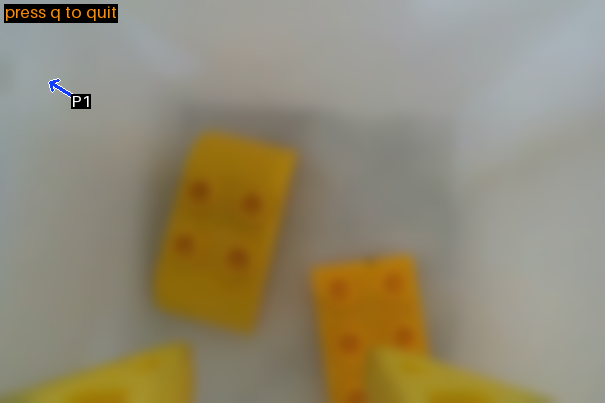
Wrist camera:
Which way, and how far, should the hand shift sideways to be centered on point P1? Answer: 8.7 cm left
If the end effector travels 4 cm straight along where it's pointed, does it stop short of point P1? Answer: Yes
